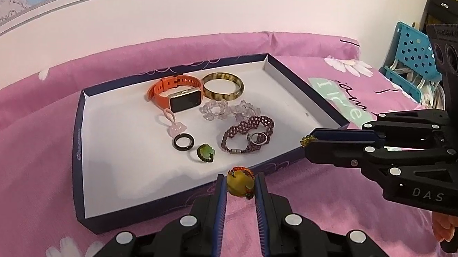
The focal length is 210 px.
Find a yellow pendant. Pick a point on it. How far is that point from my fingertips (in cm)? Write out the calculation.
Where the fingertips would meet: pixel (238, 181), depth ≈ 13.1 cm
Yellow pendant: pixel (238, 183), depth ≈ 12.0 cm
Ahead = object depth - fingertip depth = 12.0 - 13.1 = -1.1 cm
Right of the fingertips ≈ 0.0 cm
Down from the fingertips ≈ -0.2 cm
Distance = √(ahead² + right² + down²) = √((-1.1)² + 0.0² + (-0.2)²) = 1.1 cm
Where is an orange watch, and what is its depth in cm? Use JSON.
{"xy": [175, 94], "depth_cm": 23.8}
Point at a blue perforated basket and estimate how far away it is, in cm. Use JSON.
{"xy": [409, 59], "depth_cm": 62.3}
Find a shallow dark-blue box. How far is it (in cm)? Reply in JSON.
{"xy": [79, 145], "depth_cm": 16.8}
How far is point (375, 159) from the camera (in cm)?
10.8
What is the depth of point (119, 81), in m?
0.24
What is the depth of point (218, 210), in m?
0.09
